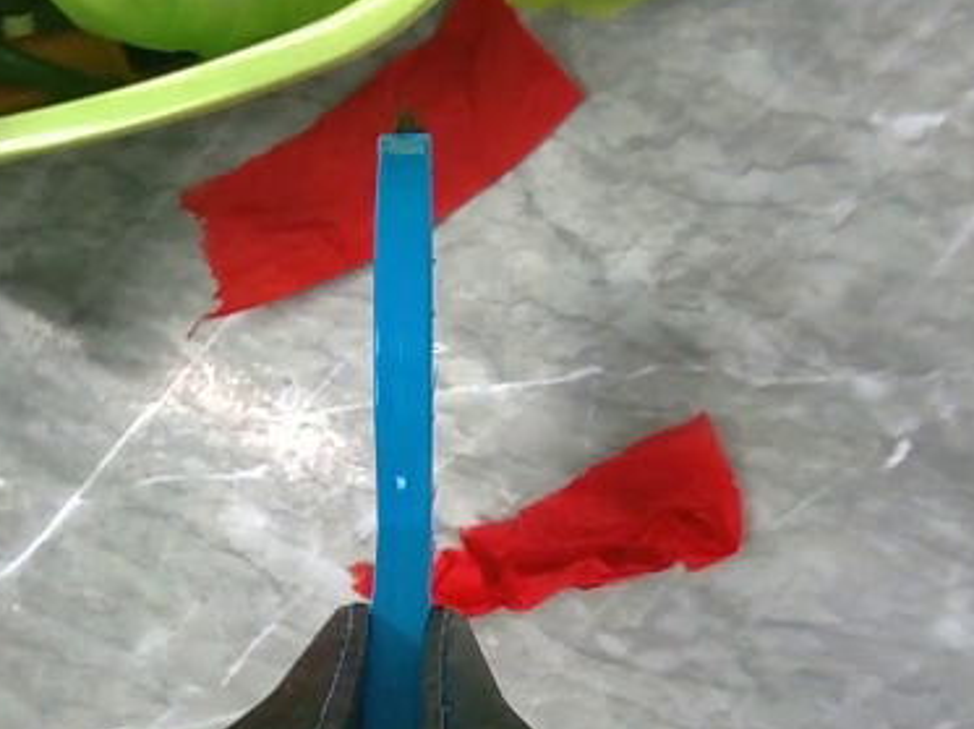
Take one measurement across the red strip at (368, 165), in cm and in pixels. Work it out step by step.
Actual size ≈ 11.1 cm
Edge pixels: (216, 280), (536, 40)
Size in the image = √((536 - 216)² + (280 - 40)²) = 400 px
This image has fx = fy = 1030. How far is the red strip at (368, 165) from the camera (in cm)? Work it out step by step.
Distance from the camera = focal length · actual size / size in the image = 1030 · 11.1 / 400 = 28.6 cm
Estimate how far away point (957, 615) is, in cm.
28.1
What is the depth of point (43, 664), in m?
0.353
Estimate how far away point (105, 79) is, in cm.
28.2
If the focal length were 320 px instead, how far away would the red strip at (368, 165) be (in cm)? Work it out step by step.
Distance from the camera = focal length · actual size / size in the image = 320 · 11.1 / 400 = 8.9 cm
